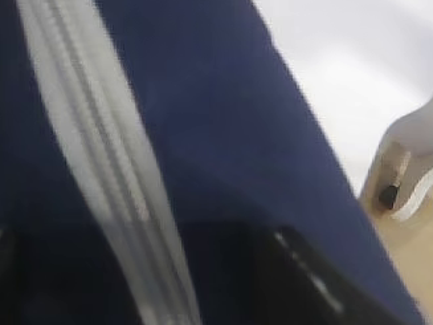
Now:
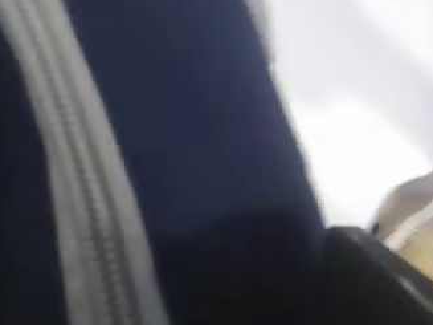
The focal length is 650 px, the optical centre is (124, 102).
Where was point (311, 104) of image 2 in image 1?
[299, 54]
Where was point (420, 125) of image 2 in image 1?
[407, 62]
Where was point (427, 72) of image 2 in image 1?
[406, 11]
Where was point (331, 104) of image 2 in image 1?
[318, 52]
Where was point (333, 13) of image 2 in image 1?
out of view
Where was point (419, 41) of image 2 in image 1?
out of view
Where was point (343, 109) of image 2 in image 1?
[330, 56]
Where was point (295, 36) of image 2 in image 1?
out of view
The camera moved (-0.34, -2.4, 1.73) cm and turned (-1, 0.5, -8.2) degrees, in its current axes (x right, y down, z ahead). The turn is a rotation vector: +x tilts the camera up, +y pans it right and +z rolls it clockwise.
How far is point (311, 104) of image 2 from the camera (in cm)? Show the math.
In image 1: (299, 54)
Lens distortion: small
Corrected for the turn = (299, 54) rotated by (1, -0.5, 8.2) degrees = (299, 68)
Parallax in y = 68 - 104 = -36 px
Pixels from centre = 68 - 102 = -34 px
Depth = (focal length × move down - pixels from centre × move ahead) / parallax = (650 × (-2.4) - (-34) × 1.73) / (-36) = (-1560 - (-58.82)) / (-36) = -1501.18 / (-36) = 41.7 cm
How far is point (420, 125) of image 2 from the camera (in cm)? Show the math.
In image 1: (407, 62)
Lens distortion: small
Corrected for the turn = (407, 62) rotated by (1, -0.5, 8.2) degrees = (404, 91)
Parallax in y = 91 - 125 = -34 px
Pixels from centre = 91 - 102 = -11 px
Depth = (focal length × move down - pixels from centre × move ahead) / parallax = (650 × (-2.4) - (-11) × 1.73) / (-34) = (-1560 - (-19.03)) / (-34) = -1540.97 / (-34) = 45.3 cm
